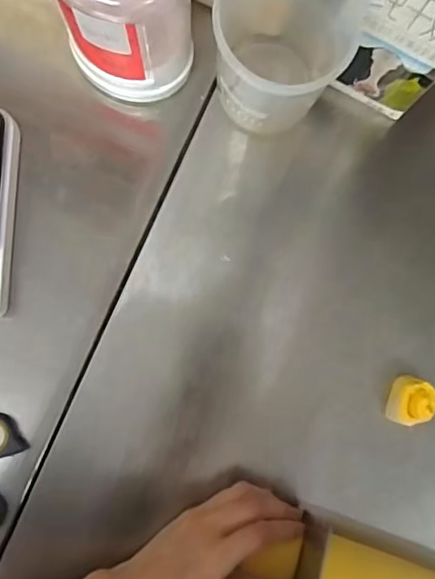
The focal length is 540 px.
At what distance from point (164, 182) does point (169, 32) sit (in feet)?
0.393

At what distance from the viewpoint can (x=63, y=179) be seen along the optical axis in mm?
477

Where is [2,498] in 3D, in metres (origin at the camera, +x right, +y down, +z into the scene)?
(-0.181, 0.177, 0.451)

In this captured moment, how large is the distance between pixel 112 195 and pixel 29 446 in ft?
0.744

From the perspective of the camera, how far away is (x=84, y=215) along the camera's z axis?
472mm

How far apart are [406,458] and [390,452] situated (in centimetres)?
1.5

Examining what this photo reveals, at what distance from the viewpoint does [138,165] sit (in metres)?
0.479

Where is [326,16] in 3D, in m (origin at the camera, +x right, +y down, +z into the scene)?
(0.083, -0.209, 0.413)

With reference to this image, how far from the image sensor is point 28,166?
47.3 cm

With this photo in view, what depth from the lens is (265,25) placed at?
470 mm

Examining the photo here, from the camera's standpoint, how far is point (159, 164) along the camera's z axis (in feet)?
1.564

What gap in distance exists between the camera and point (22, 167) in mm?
471

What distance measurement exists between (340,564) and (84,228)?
36.1 cm

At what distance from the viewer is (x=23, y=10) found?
18.89 inches

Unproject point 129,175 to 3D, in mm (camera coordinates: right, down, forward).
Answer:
(-78, -101, 478)

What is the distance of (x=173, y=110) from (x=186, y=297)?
169mm

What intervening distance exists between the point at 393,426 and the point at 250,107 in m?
0.303

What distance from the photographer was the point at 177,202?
480 millimetres
